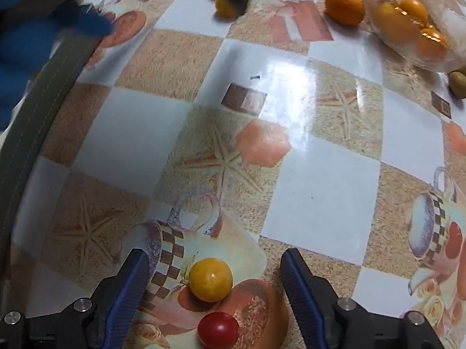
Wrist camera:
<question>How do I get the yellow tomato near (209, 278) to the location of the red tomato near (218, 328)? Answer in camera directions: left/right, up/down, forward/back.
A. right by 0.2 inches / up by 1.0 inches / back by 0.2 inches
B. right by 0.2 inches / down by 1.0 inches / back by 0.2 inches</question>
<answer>B</answer>
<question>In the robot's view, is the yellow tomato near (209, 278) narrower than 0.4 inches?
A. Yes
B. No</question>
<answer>B</answer>
